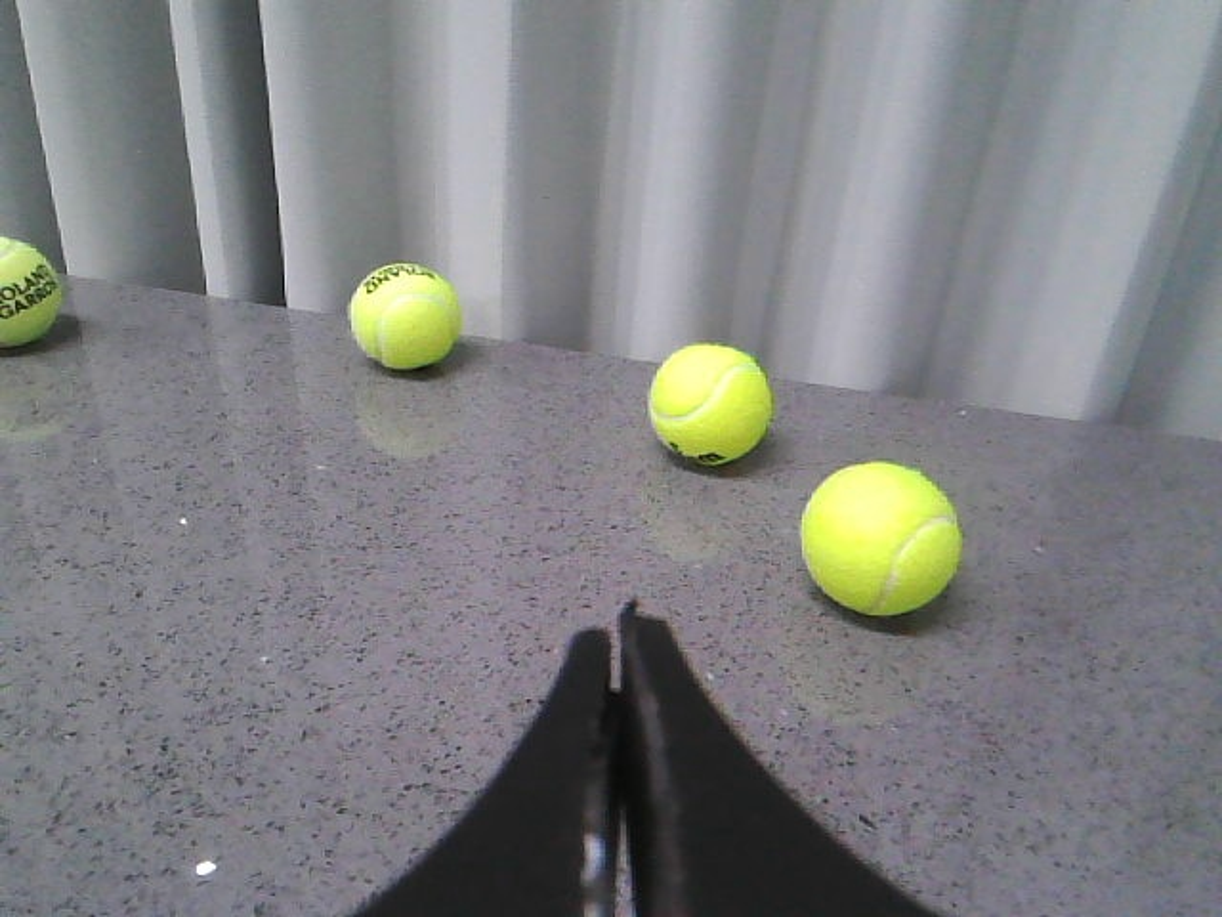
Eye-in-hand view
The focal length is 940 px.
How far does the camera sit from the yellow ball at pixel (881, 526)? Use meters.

~0.390 m

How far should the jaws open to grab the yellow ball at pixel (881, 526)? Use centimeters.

~6.5 cm

